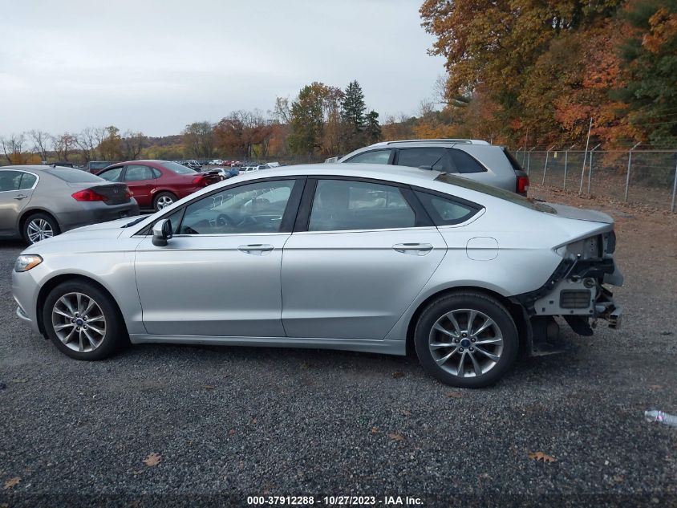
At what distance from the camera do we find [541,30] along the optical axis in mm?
27648

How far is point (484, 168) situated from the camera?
300 inches

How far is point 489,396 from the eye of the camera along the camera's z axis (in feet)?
11.8

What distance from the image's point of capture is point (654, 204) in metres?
14.5

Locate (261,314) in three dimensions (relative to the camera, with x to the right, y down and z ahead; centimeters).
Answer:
(-58, 46, 393)

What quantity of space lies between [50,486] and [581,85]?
29811mm

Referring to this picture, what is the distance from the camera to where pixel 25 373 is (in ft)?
13.5

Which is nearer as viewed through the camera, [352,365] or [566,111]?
[352,365]

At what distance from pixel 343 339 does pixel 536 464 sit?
1.56m

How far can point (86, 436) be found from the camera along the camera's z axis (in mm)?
3189

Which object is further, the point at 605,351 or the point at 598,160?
the point at 598,160

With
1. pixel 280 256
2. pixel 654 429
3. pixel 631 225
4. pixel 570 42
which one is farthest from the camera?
pixel 570 42

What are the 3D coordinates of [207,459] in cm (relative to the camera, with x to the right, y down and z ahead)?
(-74, 115, 293)

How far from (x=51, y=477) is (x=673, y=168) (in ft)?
51.2

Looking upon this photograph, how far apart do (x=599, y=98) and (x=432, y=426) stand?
26394 millimetres

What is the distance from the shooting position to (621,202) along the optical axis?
16.3 meters

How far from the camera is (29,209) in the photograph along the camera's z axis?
29.2 ft

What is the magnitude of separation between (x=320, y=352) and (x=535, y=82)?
28088 mm

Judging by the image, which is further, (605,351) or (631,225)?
(631,225)

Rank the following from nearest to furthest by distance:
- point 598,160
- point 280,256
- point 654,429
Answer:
point 654,429 → point 280,256 → point 598,160

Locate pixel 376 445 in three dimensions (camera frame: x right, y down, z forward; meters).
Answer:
(0.22, 1.11, 3.04)

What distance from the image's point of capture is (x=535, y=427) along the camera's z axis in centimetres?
319

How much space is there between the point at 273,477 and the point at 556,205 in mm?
3160
